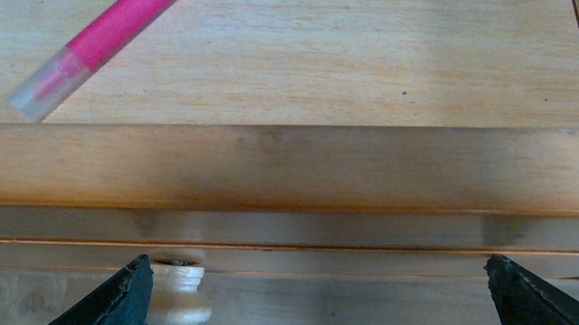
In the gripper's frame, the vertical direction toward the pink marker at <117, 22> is up.
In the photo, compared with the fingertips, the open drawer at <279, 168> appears higher.
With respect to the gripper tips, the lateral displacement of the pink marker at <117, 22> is 0.083 m left.
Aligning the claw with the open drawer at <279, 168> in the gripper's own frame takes 0.008 m left and 0.034 m up.
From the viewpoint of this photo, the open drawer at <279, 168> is 0.073 m away.
